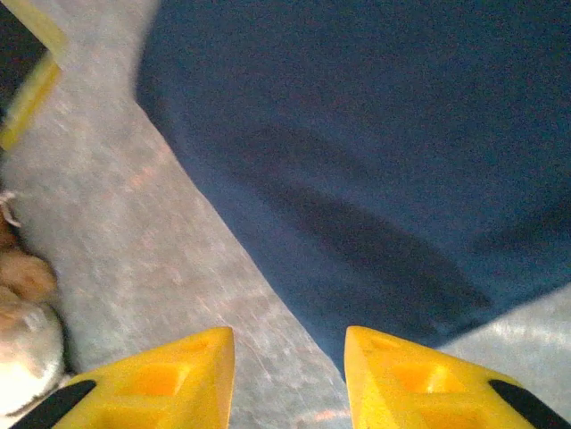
**Question:** Which one's nearer, the spot at (321, 216) or the spot at (506, 141)?
**Answer:** the spot at (506, 141)

**Question:** Straight-line distance, the spot at (207, 415) to the spot at (228, 109)? No need to be exact.
**Answer:** around 208 mm

**Question:** Tell me how far into the scene the spot at (479, 97) sits, measured from the camera. No need to be exact.
**Answer:** around 159 mm

**Question:** what is distance between the spot at (506, 141) and the spot at (479, 97)
No need to be exact.
**Answer:** around 23 mm

**Question:** Determine whether the spot at (228, 109) or the spot at (181, 173) is closer to the camera.
**Answer:** the spot at (228, 109)

**Question:** What distance is the spot at (248, 262) from the camera at? No need to be exact.
**Answer:** around 271 mm

**Question:** Where along the depth axis is the spot at (207, 415), counting from the camera? No need to be exact.
**Answer:** around 65 mm

